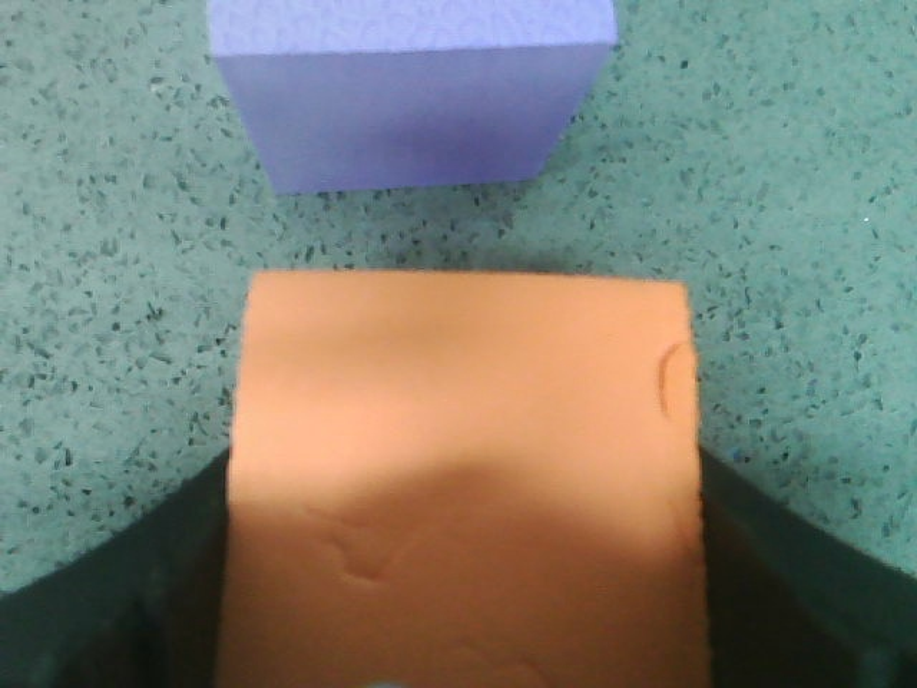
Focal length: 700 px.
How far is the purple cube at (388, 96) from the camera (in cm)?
12.0
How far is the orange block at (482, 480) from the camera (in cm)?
8.9
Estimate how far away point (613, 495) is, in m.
0.090
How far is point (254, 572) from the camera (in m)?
0.087
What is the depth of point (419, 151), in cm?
14.3
